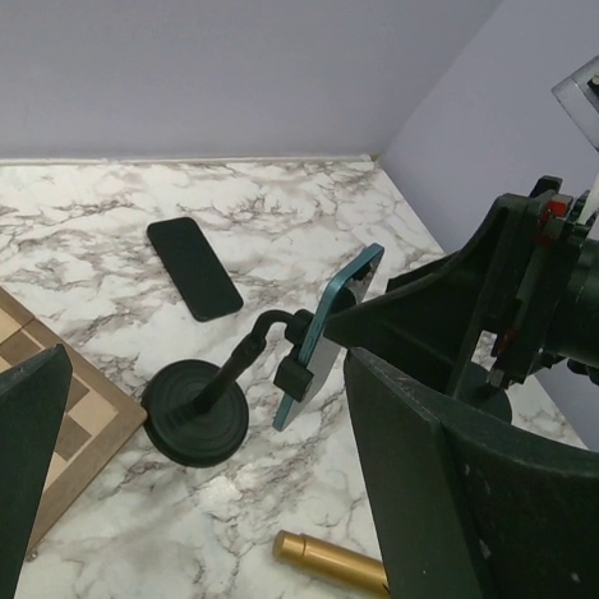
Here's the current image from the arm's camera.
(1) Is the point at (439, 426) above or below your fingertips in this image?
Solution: Below.
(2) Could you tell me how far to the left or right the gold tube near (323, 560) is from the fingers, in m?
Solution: Right: 0.094 metres.
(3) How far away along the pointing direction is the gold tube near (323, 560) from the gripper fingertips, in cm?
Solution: Approximately 2.6 centimetres.
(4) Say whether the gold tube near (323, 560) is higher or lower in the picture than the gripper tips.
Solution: Lower.
